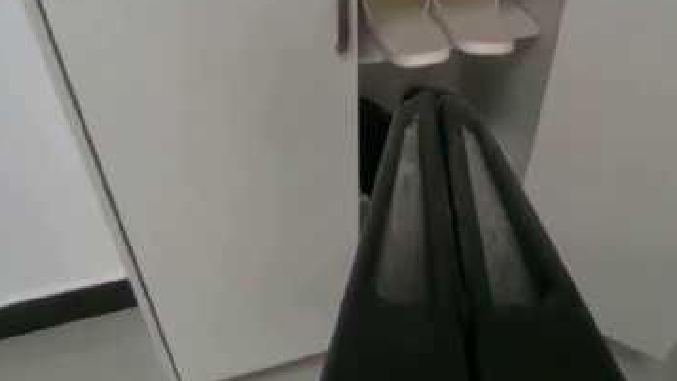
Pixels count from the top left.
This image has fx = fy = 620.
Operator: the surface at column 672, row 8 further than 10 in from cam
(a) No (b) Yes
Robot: b
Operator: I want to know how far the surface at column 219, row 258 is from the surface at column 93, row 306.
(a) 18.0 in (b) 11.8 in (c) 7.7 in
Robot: a
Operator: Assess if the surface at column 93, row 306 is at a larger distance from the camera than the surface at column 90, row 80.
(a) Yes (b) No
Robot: a
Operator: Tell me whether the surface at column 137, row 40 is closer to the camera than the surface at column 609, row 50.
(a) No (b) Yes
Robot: b
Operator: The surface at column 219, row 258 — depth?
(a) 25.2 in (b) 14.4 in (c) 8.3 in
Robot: a
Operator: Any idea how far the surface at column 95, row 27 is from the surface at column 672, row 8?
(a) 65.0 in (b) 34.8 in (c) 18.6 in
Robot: c
